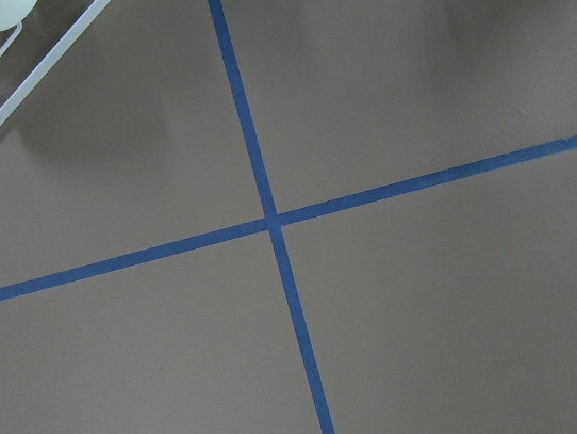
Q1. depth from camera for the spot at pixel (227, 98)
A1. 383 mm

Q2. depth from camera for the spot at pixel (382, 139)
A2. 382 mm

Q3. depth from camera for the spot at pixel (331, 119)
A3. 382 mm

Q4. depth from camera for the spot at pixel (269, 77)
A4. 382 mm

